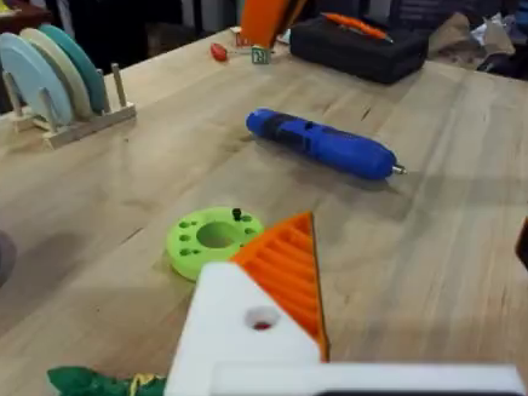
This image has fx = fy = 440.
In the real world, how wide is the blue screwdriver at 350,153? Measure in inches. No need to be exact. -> 2
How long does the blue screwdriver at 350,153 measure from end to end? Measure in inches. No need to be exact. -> 9
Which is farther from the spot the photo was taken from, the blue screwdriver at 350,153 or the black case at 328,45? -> black case
